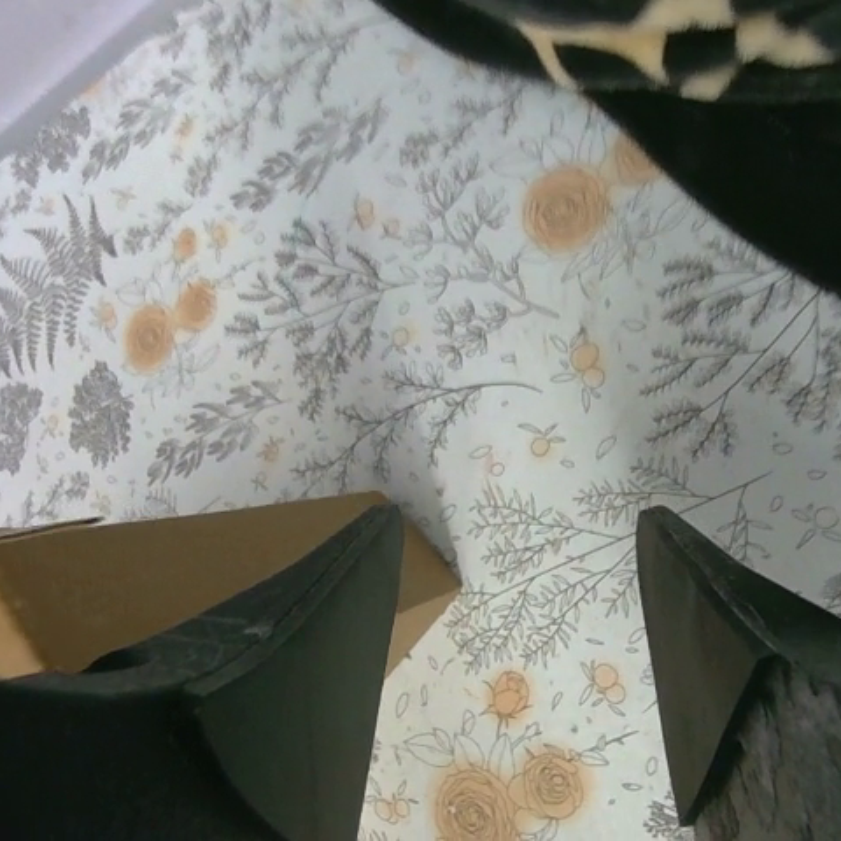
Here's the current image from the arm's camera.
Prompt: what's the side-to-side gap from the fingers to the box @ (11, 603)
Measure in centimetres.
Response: 12.1 cm to the left to line up with the box @ (11, 603).

